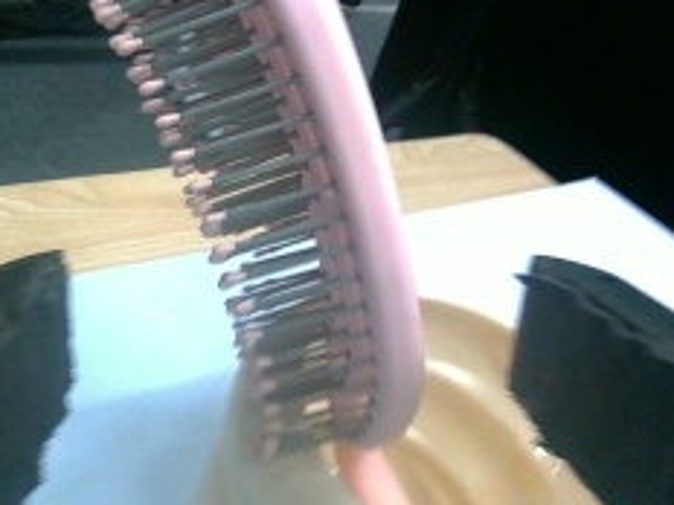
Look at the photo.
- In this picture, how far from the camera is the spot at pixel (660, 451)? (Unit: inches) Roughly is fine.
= 3
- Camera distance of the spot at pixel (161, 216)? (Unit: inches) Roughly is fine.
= 14
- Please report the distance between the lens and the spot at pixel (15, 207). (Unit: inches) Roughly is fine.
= 12
